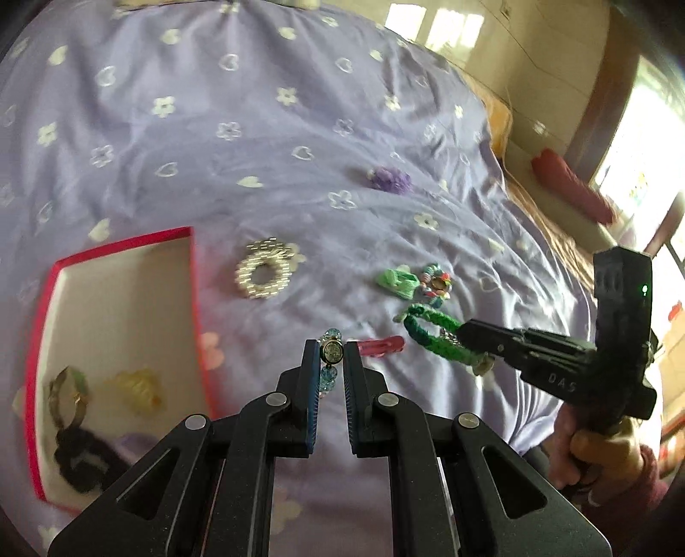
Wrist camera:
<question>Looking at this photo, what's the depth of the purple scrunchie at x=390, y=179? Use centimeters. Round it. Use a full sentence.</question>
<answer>The purple scrunchie at x=390, y=179 has a depth from the camera of 44 centimeters.</answer>
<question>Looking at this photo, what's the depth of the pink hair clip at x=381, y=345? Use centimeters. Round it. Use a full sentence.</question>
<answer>The pink hair clip at x=381, y=345 has a depth from the camera of 24 centimeters.</answer>
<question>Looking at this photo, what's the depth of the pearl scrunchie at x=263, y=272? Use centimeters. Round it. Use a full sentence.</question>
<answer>The pearl scrunchie at x=263, y=272 has a depth from the camera of 28 centimeters.</answer>
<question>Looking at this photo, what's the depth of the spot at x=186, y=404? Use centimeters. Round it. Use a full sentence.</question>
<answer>The spot at x=186, y=404 has a depth from the camera of 17 centimeters.</answer>
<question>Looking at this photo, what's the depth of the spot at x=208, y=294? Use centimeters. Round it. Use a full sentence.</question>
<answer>The spot at x=208, y=294 has a depth from the camera of 25 centimeters.</answer>
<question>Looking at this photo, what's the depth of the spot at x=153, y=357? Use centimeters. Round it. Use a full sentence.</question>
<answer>The spot at x=153, y=357 has a depth from the camera of 19 centimeters.</answer>
